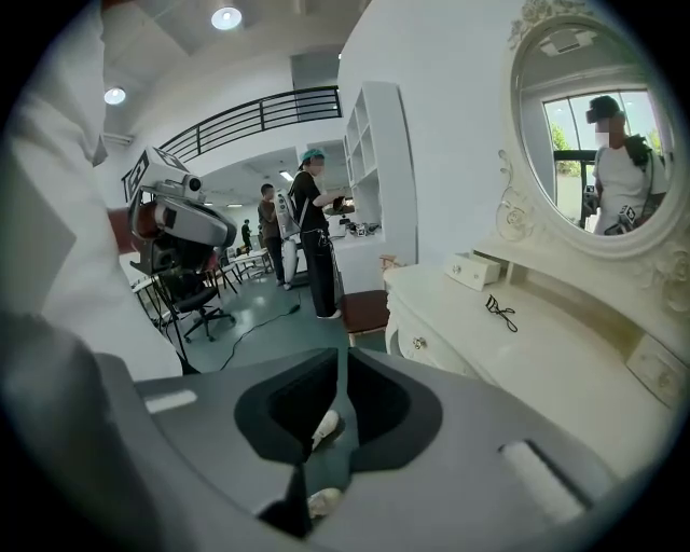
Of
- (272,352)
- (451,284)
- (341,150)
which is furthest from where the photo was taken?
(341,150)

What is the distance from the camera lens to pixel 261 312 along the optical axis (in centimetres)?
213.3

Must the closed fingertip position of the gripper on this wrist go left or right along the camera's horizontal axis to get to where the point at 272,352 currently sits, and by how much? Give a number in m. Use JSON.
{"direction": "left", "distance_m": 0.688}

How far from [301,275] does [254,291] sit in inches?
38.27

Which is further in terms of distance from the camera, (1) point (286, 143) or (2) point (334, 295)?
(1) point (286, 143)

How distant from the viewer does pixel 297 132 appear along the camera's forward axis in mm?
2594

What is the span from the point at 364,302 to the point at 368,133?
1378mm

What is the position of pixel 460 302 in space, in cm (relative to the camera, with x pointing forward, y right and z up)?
(40.6, 33.7, -8.5)

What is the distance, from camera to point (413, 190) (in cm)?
110.2

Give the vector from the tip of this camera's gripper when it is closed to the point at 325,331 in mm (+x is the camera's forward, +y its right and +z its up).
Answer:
(1511, -185, -553)

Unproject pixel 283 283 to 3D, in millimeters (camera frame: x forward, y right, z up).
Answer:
(2855, -1104, -184)

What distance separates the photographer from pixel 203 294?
1.703 meters

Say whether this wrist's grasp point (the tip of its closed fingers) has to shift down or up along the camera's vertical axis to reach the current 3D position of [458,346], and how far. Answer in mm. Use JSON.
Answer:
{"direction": "down", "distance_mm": 104}

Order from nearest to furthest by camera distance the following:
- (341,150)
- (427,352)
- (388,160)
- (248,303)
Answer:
(427,352) → (388,160) → (248,303) → (341,150)

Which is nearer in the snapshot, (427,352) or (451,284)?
(427,352)

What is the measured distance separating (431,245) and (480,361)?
99.2 cm

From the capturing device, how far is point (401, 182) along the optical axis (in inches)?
42.36

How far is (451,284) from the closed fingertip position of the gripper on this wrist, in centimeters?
54.3

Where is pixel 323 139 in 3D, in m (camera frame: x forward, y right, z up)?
(2.702, -0.392, 2.659)

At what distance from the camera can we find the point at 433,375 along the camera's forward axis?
0.215 feet

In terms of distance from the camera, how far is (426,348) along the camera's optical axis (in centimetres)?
41.8

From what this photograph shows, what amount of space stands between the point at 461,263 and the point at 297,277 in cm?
263.6

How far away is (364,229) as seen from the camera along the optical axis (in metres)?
1.516

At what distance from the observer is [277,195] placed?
1.342m

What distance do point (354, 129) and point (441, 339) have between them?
202.3cm

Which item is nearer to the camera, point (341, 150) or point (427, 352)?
point (427, 352)

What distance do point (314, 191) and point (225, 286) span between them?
10.666ft
